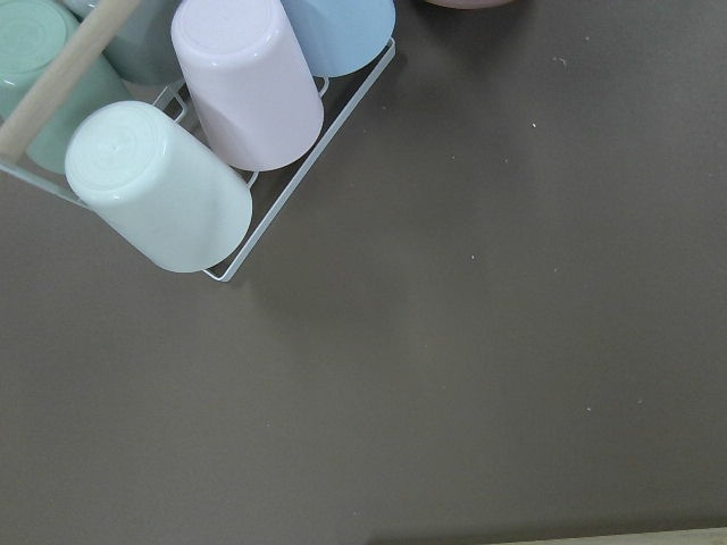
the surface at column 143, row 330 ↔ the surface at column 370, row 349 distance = 177 millimeters.
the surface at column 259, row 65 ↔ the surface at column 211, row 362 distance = 229 millimeters.
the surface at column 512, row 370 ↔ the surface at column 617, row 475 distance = 99 millimeters.
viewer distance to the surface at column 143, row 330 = 409 millimeters.
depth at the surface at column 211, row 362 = 401 millimeters.
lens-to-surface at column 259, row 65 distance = 262 millimeters.
